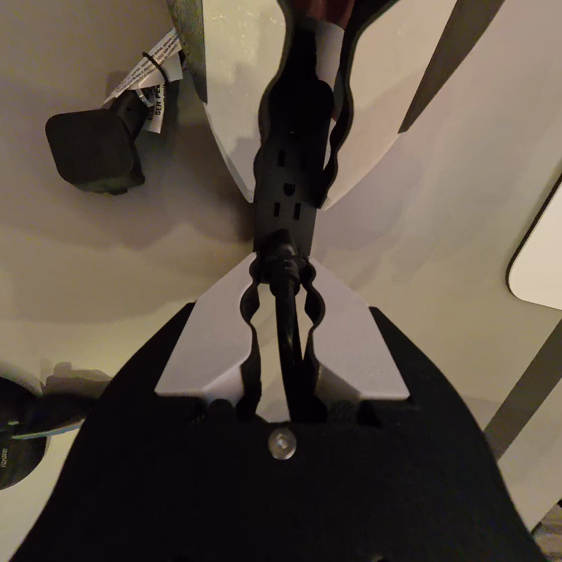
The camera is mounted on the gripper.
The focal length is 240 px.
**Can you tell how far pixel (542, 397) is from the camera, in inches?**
10.1 in

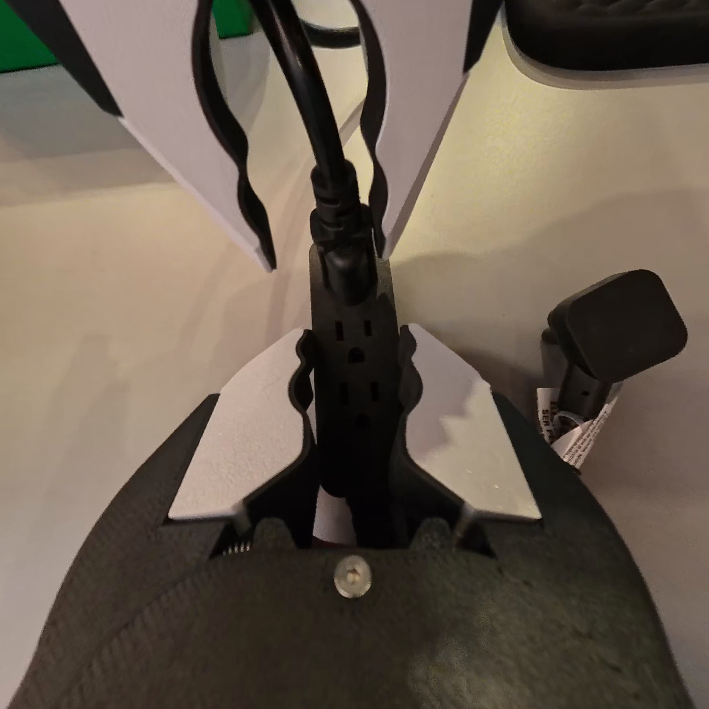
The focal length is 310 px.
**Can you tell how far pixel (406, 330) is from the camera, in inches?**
4.8 in

